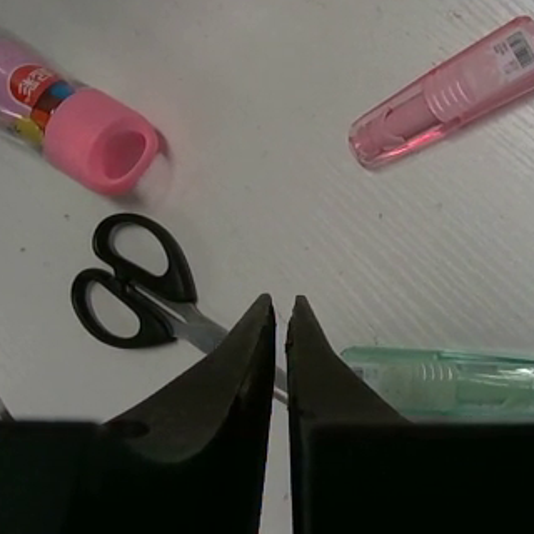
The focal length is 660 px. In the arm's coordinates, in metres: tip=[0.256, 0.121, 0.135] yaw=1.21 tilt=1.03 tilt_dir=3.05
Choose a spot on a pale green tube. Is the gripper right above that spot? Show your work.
Pale green tube: at (466, 386)
Spot straight below the gripper: (416, 306)
Offset right in the image ≈ 0.022 m
Offset up in the image ≈ -0.029 m
Image right, in the arm's axes = (cos(yaw), sin(yaw)) = (cos(1.21), sin(1.21)) = (0.353, 0.936)
Image up, in the arm's axes = (-sin(yaw), cos(yaw)) = (-0.936, 0.353)
Move = offset right × image right + offset up × image up = 0.022 × (0.353, 0.936) + (-0.029) × (-0.936, 0.353) = (0.035, 0.010) m
New position = tip + move = (0.256, 0.121) + (0.035, 0.010) = (0.291, 0.131) m
Length of the move = √(0.035² + 0.010²) = 0.036 m
Lined up (within 0.02 m)? 0.036 ≥ 0.02, so no
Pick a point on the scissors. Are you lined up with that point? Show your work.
Scissors: at (162, 302)
Spot straight below the gripper: (416, 306)
Offset right in the image ≈ -0.122 m
Offset up in the image ≈ 0.000 m
Image right, in the arm's axes = (cos(yaw), sin(yaw)) = (cos(1.21), sin(1.21)) = (0.353, 0.936)
Image up, in the arm's axes = (-sin(yaw), cos(yaw)) = (-0.936, 0.353)
Move = offset right × image right + offset up × image up = -0.122 × (0.353, 0.936) + 0.000 × (-0.936, 0.353) = (-0.043, -0.114) m
New position = tip + move = (0.256, 0.121) + (-0.043, -0.114) = (0.213, 0.007) m
Length of the move = √((-0.043)² + (-0.114)²) = 0.122 m
Lined up (within 0.02 m)? 0.122 ≥ 0.02, so no
